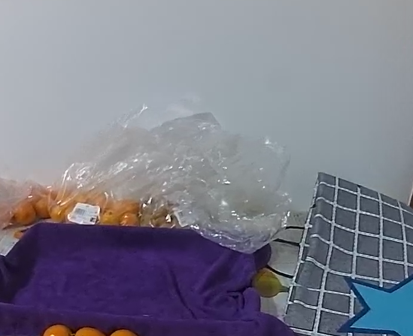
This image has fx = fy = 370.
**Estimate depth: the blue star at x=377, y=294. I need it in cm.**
41.5 centimeters

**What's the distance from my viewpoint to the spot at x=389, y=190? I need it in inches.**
27.7 inches

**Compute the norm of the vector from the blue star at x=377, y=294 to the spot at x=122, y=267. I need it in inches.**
13.6 inches

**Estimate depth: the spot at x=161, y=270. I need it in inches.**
19.0 inches

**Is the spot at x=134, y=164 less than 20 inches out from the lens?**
no

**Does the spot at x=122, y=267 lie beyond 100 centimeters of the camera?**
no

